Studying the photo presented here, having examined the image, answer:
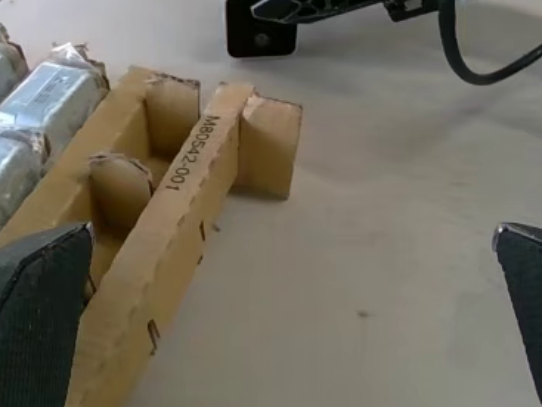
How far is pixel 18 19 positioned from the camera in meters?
0.33

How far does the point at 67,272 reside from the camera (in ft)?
0.29

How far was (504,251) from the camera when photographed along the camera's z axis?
0.332 ft

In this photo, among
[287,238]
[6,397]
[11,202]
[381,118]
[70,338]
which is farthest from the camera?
[381,118]

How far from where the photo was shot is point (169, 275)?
8.03 inches

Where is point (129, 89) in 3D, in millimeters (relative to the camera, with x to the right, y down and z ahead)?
(-62, -50, 251)

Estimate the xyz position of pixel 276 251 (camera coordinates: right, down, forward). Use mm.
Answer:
(2, 20, 237)

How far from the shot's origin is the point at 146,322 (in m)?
0.19

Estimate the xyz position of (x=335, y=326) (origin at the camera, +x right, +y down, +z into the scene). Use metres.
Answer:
(0.024, 0.045, 0.214)

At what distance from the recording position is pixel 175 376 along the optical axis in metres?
0.20

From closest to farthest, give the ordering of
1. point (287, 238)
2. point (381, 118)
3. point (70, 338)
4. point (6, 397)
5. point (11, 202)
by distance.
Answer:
1. point (6, 397)
2. point (70, 338)
3. point (11, 202)
4. point (287, 238)
5. point (381, 118)

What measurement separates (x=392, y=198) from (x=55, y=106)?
0.477 ft

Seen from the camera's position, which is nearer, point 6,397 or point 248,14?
point 6,397

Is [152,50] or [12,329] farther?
[152,50]

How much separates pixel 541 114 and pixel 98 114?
8.41 inches

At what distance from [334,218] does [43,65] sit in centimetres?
14.0

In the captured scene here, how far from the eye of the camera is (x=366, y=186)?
0.857 feet

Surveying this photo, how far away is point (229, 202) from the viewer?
0.26 metres

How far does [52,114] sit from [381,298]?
0.14 metres

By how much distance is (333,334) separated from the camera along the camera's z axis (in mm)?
212

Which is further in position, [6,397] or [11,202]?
[11,202]

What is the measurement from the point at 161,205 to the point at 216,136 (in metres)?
0.04

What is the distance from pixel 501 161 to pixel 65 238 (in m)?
0.23
